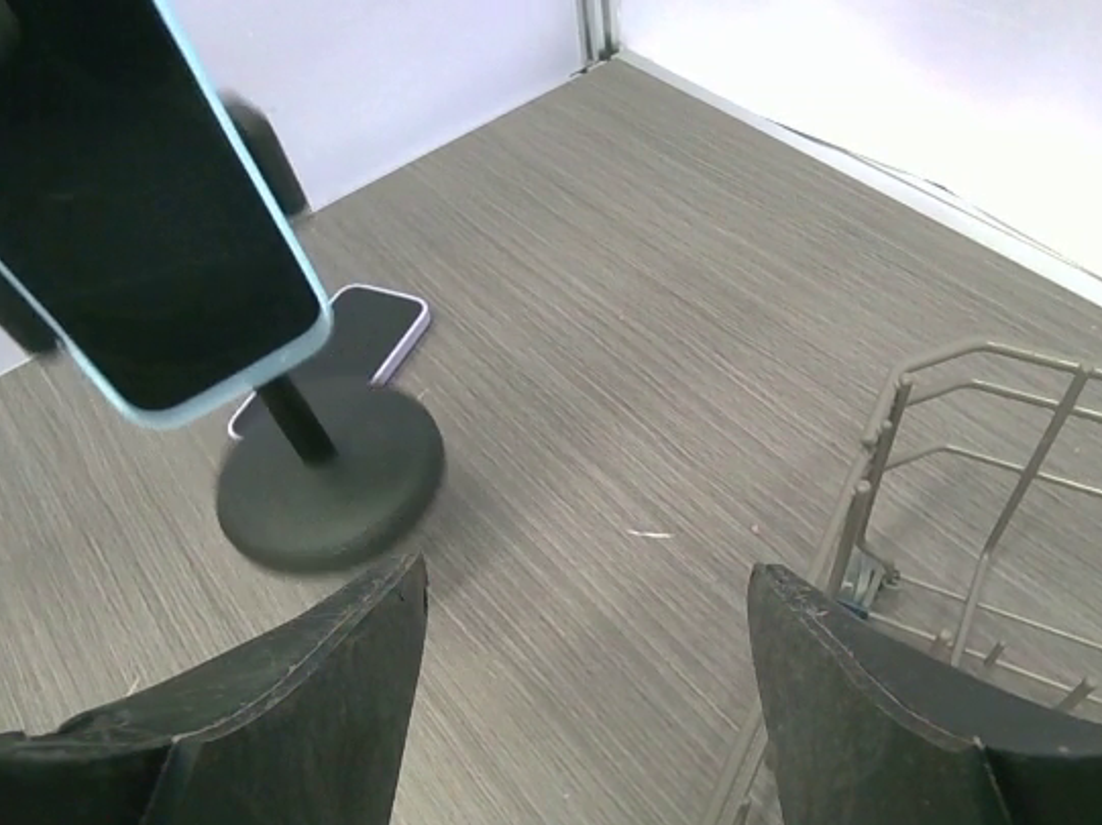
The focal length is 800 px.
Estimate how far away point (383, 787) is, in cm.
12.3
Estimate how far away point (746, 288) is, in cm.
55.1
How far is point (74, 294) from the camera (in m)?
0.22
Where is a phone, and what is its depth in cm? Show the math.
Location: (102, 182)
Edges: (14, 39), (220, 404)
Span in the image = sqrt((220 - 14)^2 + (404 - 39)^2) = 419 px
Actual span: about 11.2 cm
Distance from the camera = focal length * actual span / span in the image = 800 * 11.2 / 419 = 21.4 cm
